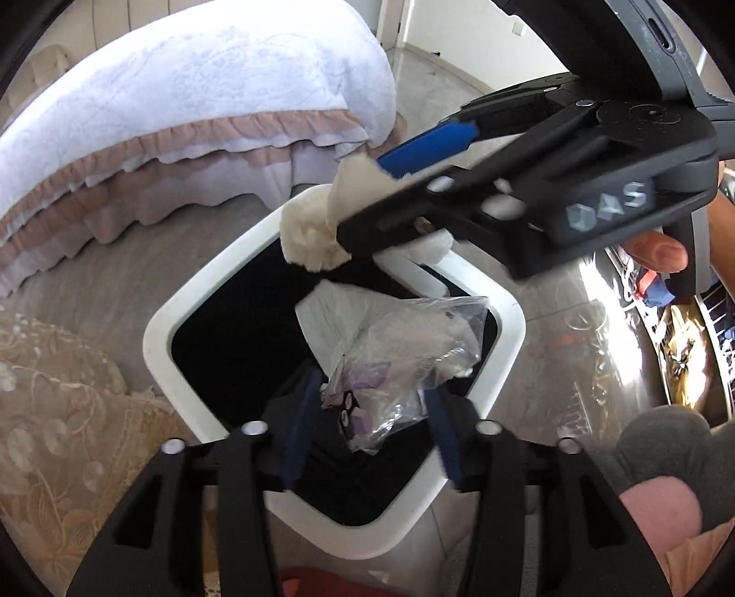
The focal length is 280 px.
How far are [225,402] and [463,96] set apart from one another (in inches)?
70.40

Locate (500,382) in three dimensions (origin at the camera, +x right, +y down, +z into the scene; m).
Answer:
(0.083, 0.052, 0.157)

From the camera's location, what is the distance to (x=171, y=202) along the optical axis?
0.511 m

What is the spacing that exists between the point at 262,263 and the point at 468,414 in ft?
0.558

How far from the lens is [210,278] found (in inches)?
6.90

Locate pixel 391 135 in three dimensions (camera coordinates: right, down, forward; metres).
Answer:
(0.047, -0.325, 0.496)

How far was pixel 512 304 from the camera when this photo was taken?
183 millimetres

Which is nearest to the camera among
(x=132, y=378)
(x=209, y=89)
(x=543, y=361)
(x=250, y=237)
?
(x=250, y=237)

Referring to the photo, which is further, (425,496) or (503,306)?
(503,306)

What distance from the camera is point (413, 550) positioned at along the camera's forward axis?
0.292 metres

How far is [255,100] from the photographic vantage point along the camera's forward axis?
0.344 meters

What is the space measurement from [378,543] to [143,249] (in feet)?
2.369

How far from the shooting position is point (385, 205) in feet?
0.296

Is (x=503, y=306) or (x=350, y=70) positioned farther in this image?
(x=350, y=70)

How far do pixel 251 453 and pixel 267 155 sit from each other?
502 mm

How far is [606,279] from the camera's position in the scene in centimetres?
64.0

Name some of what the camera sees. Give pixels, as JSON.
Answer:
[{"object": "plastic bag", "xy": [395, 354]}]

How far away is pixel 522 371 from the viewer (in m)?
0.471
